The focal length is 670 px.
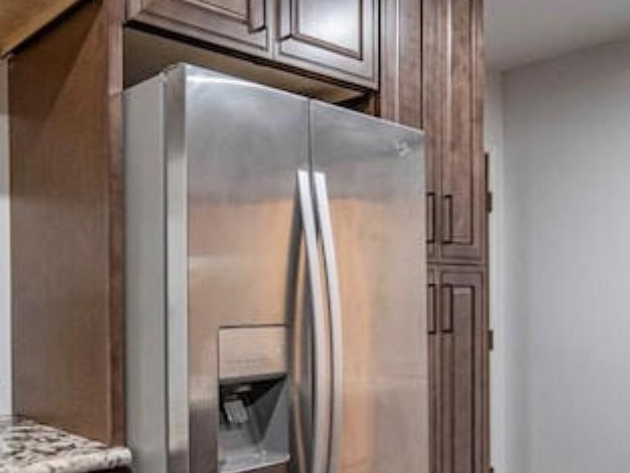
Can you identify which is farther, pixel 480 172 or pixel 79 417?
pixel 480 172

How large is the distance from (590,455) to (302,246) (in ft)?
8.95

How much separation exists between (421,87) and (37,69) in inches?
50.8

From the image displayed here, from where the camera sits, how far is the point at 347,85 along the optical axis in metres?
2.19

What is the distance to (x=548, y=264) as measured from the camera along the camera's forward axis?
12.8 feet

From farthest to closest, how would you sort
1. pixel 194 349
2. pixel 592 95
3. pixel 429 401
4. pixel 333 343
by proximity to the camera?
pixel 592 95
pixel 429 401
pixel 333 343
pixel 194 349

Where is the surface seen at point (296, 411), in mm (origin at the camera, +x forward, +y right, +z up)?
(1605, -46, -430)

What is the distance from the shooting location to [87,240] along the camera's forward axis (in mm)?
1575

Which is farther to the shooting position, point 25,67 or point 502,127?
point 502,127

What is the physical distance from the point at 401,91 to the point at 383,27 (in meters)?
0.22

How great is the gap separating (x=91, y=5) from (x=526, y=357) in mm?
3162

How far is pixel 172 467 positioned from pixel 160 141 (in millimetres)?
719

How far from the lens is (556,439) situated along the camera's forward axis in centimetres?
377

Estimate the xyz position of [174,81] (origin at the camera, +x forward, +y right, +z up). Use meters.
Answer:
(1.45, -0.31, 0.34)

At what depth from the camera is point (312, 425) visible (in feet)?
5.32

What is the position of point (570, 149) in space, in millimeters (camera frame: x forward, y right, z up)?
(3835, 1359, 453)

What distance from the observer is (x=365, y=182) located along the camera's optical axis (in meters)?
1.86

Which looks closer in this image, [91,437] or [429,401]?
[91,437]

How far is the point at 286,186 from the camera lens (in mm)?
1626

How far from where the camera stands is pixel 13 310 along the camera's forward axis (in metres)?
1.84

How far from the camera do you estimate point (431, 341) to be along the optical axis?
235cm

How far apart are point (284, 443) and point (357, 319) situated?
400 millimetres

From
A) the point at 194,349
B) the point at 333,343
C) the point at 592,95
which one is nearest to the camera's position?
the point at 194,349
